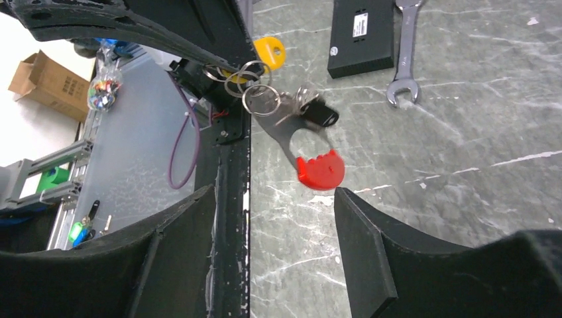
In a list sorted by decreasing x-coordinate, would an object exactly at the image centre come before or after the silver wrench at (x=405, y=54)? After.
If you guide a person facing the camera toward the silver wrench at (x=405, y=54) by clock directions, with 12 straight ahead, is it closer to 9 o'clock or 3 o'clock? 9 o'clock.
